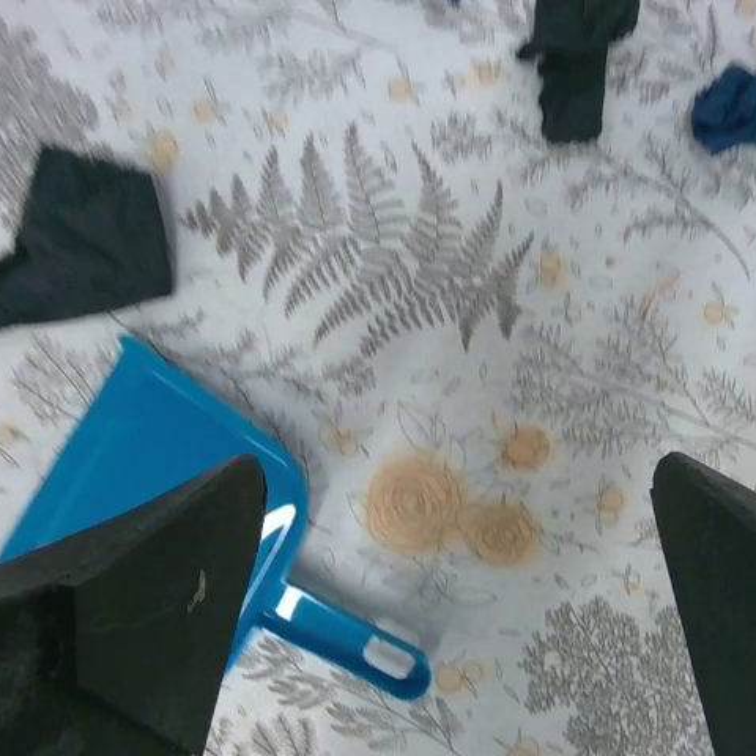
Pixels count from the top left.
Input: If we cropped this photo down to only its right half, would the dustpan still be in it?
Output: no
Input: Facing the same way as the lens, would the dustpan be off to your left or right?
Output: left
